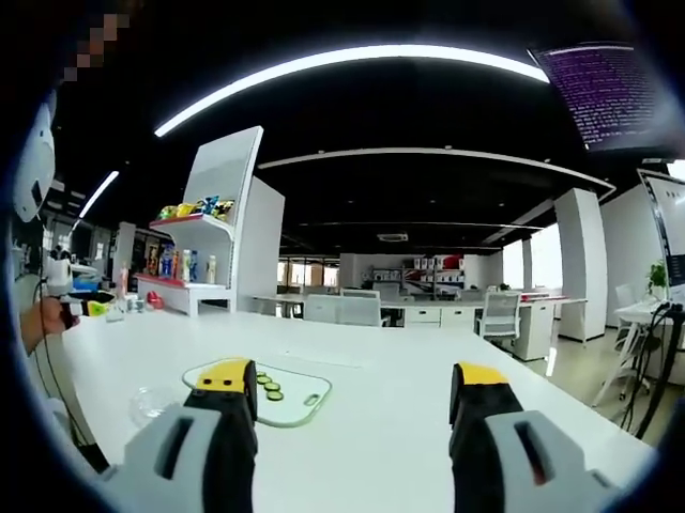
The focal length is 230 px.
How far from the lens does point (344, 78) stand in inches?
69.88

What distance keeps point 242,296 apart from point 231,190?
1.871 m

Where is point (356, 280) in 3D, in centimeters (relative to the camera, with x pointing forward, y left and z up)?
(575.7, -1.7, -59.0)

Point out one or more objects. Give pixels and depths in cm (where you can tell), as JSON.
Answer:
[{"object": "board", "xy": [305, 398], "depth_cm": 34.6}, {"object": "dark monitor", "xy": [612, 90]}, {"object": "dish", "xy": [153, 402]}, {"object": "white display shelf", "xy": [214, 251], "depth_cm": 125.8}]

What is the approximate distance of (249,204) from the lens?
9.930ft

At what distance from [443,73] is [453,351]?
2354mm

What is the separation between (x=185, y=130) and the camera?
2.202 m

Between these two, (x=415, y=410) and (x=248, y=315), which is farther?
(x=248, y=315)

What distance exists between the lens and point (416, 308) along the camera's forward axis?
2405 mm

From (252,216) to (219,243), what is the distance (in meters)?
2.008

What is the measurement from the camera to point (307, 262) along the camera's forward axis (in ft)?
18.888

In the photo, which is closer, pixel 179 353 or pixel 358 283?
pixel 179 353

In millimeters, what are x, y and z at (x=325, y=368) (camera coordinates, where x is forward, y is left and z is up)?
(527, 78, -285)

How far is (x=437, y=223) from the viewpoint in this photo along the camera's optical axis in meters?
5.242

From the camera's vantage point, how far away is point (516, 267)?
5.167 metres

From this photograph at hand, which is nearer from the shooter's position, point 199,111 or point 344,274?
point 199,111

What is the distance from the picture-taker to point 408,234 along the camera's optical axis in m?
5.489

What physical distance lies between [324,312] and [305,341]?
50.0 centimetres
